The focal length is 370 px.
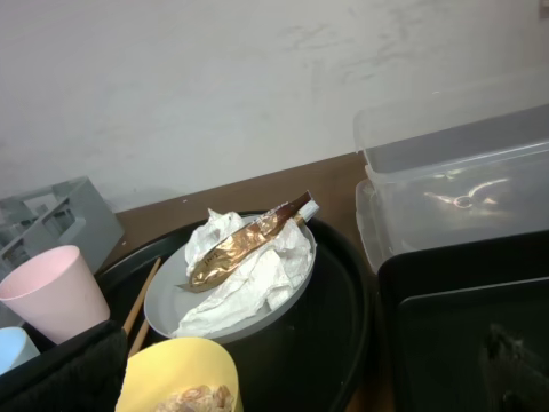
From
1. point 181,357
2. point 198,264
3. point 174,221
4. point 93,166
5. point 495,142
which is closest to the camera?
point 181,357

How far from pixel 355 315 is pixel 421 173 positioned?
12.9 cm

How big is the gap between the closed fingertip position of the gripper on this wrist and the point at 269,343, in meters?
0.237

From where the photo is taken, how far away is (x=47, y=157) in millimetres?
659

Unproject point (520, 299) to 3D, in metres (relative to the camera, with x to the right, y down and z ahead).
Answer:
(0.192, 0.073, 0.273)

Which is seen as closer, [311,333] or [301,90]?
[311,333]

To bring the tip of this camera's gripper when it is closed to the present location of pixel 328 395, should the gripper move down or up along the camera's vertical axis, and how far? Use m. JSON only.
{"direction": "down", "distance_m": 0.098}

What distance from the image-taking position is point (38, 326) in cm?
36.5

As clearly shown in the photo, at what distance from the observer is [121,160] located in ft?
2.144

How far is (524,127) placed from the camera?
45.0cm

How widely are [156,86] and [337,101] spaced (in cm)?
28.4

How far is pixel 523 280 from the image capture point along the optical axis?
0.285 m

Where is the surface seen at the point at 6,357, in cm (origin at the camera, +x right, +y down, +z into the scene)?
(-20.6, 11.7, 29.9)

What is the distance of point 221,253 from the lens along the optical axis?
0.408 m

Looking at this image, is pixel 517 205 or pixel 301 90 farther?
pixel 301 90

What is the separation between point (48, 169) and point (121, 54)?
0.834 feet

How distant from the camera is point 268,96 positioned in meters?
0.583

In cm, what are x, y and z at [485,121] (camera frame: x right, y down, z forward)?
(27.3, -10.9, 45.8)

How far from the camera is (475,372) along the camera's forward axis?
0.238m

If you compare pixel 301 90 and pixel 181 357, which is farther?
pixel 301 90

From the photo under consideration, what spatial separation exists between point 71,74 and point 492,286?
631 millimetres

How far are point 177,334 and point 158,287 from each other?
84mm

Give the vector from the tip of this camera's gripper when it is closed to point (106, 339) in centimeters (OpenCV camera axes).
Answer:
(-4.6, -0.3, -0.5)

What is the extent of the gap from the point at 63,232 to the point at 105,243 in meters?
0.073

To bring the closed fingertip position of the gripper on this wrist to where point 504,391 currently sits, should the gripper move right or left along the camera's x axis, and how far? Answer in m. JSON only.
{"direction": "right", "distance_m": 0.045}

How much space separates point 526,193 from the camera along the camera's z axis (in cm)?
29.1

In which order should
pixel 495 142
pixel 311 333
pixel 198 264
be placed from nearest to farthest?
pixel 311 333, pixel 198 264, pixel 495 142
